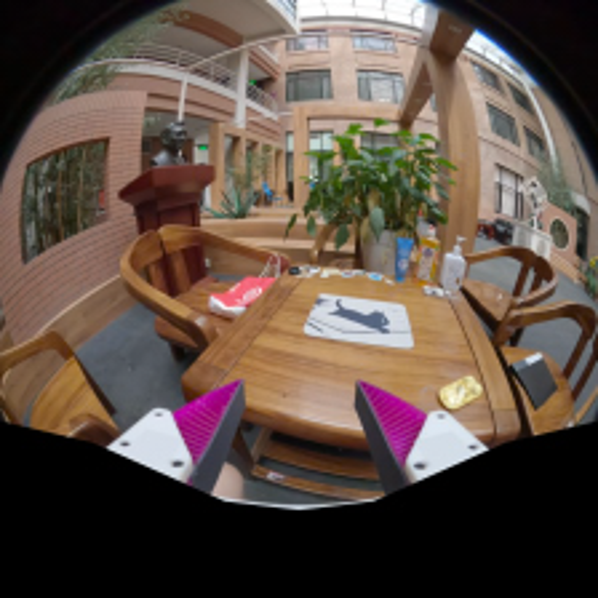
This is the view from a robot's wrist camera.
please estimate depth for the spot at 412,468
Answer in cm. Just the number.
6.0

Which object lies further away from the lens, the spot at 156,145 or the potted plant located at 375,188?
spot at 156,145

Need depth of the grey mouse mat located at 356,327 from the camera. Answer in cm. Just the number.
54.9

